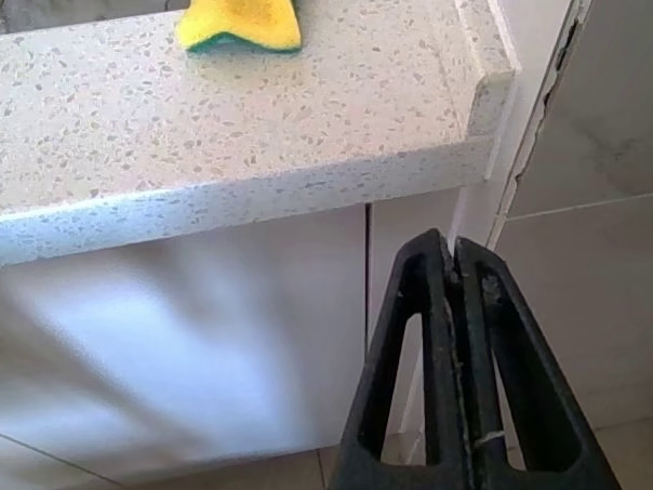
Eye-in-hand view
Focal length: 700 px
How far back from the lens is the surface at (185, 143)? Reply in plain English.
The camera is separated from the surface at (185, 143) by 30.5cm.
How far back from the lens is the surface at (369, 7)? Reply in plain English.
The camera is separated from the surface at (369, 7) by 33.3cm.
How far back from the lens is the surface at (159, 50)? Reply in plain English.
The camera is separated from the surface at (159, 50) by 32.8cm.
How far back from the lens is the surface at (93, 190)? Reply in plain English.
The camera is separated from the surface at (93, 190) by 29.8cm.
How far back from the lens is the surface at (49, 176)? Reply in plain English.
The camera is separated from the surface at (49, 176) by 30.2cm.
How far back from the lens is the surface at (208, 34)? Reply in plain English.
The camera is separated from the surface at (208, 34) by 31.4cm.
